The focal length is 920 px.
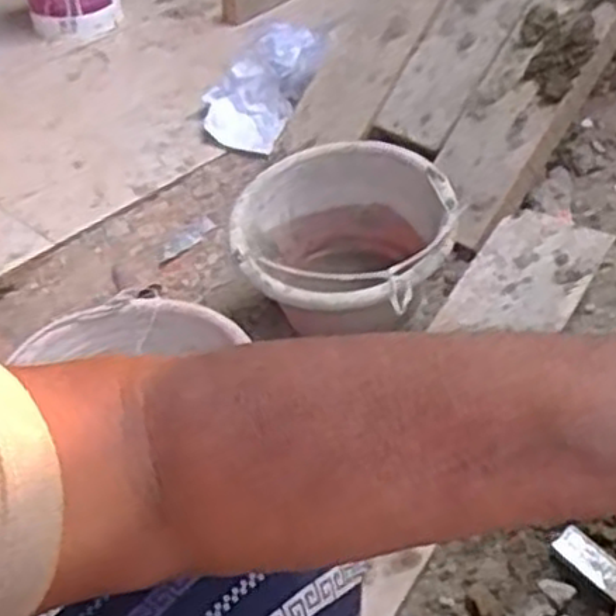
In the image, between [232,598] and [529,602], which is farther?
[529,602]

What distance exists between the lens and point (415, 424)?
31.4 centimetres

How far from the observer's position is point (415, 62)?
1240 millimetres

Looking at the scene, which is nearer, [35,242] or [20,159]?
[35,242]

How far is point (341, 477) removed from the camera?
31.7 centimetres

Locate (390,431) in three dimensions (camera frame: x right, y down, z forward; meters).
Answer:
(0.028, 0.043, 0.316)

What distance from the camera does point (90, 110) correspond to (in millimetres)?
1559

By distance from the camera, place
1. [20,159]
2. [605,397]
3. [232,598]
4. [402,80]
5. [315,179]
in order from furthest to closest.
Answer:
[20,159] → [402,80] → [315,179] → [232,598] → [605,397]

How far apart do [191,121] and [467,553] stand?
35.92 inches

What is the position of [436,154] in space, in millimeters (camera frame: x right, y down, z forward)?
(163, -194, 1192)

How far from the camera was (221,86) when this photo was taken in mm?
1509

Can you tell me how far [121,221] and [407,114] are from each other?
43.1 cm

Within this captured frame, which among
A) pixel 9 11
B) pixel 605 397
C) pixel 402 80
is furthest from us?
pixel 9 11

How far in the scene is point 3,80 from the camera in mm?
1714

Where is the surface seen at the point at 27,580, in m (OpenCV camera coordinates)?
(-0.092, 0.090, 0.295)

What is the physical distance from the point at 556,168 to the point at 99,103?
2.520 feet

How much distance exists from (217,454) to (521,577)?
0.60 m

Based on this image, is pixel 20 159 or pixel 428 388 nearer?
pixel 428 388

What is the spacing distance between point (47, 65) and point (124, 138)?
0.39 meters

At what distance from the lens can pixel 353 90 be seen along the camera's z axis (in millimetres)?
1266

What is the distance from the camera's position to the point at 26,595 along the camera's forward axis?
29.8 cm

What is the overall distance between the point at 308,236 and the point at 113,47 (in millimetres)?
870

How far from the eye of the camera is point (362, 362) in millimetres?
330
